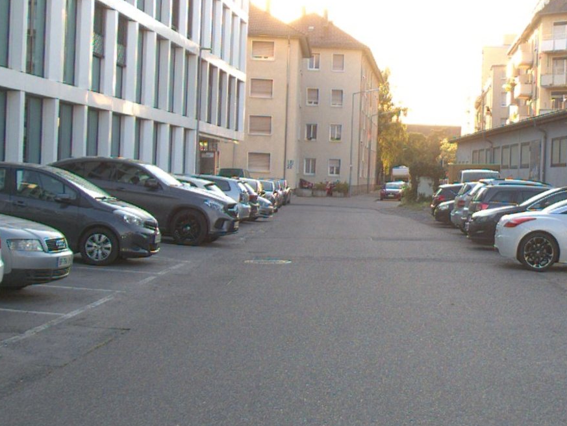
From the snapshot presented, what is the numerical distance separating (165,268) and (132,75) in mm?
24588

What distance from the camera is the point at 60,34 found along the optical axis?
3272cm

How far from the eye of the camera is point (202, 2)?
176 ft

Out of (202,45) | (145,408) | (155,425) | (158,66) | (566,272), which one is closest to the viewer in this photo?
(155,425)

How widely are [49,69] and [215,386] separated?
2613 centimetres

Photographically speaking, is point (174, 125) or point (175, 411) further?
point (174, 125)

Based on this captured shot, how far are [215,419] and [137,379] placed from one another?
5.26ft

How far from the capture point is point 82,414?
22.9ft

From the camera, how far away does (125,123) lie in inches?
1602

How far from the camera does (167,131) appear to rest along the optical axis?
46.2 metres

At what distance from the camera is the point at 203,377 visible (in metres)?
8.14

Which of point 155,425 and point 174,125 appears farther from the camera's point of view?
point 174,125

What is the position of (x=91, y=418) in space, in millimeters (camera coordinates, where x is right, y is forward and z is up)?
(-1197, 6892, -1232)

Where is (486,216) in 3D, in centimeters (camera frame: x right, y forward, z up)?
(459, 2347, -7)

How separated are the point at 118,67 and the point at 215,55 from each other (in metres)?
15.3

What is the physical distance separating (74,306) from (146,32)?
105 feet

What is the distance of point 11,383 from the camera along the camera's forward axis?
8170mm

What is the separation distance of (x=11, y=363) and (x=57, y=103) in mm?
24633

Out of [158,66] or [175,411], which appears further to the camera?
[158,66]

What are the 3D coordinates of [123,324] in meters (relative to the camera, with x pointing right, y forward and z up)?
(-1.61, 11.14, -1.08)

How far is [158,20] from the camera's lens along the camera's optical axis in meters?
45.8

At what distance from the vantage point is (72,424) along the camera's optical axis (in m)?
6.73

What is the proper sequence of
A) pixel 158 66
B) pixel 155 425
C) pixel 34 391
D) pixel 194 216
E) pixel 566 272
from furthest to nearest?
1. pixel 158 66
2. pixel 194 216
3. pixel 566 272
4. pixel 34 391
5. pixel 155 425
